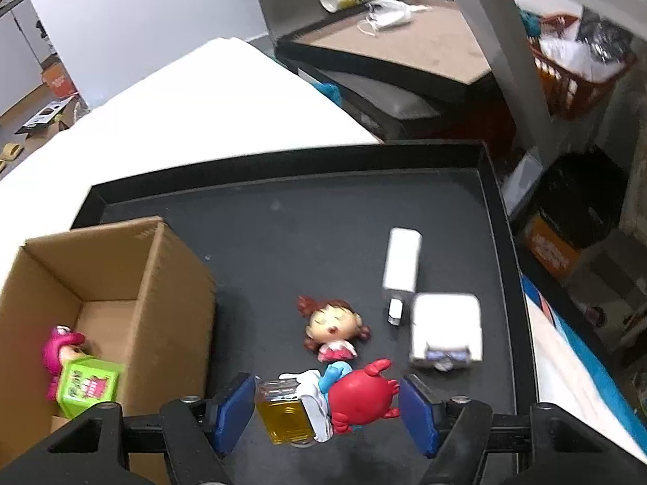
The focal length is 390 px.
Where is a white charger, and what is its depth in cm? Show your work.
Location: (401, 267)
Endpoints: (394, 325), (406, 229)
Size in the image = √((406 − 394)² + (325 − 229)²) = 97 px
Physical size ≈ 6.5 cm
Distance = focal length × physical size ÷ size in the image = 390 × 6.5 ÷ 97 = 26.1 cm
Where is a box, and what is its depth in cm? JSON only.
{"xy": [170, 278], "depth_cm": 21.0}
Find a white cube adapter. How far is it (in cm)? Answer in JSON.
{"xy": [445, 332], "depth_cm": 21.3}
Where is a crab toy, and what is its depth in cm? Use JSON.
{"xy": [360, 400], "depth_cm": 12.8}
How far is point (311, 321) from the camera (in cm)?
24.9
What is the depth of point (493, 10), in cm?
23.1
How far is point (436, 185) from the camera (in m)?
0.312
